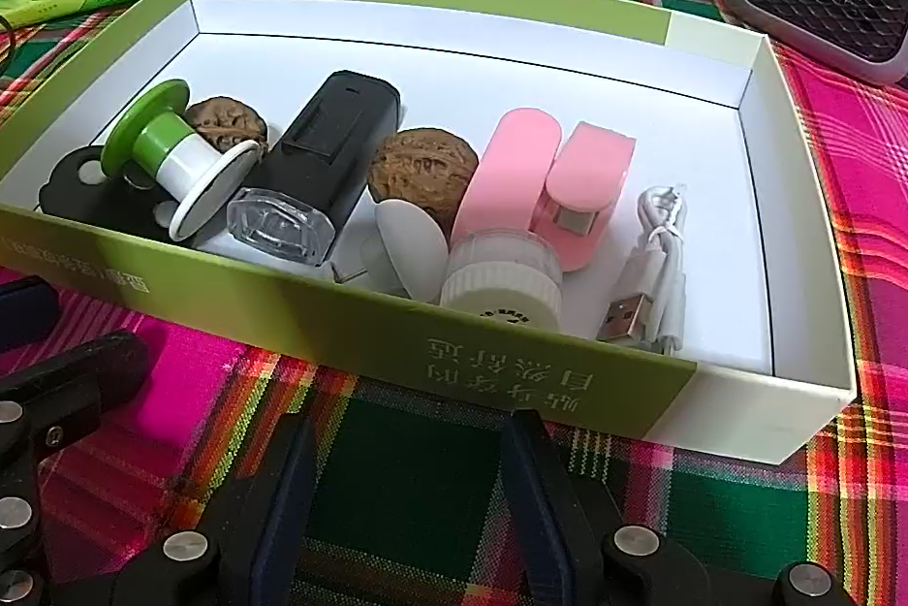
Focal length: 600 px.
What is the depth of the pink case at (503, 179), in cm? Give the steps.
Real size ≈ 1.8 cm
Opposite edges: (475, 170), (541, 192)
Apparent size = √((541 − 475)² + (192 − 170)²) = 70 px
Distance = focal length × real size ÷ apparent size = 600 × 1.8 ÷ 70 = 15.4 cm
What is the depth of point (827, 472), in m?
0.113
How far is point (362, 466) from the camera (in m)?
0.126
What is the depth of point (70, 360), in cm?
11.5
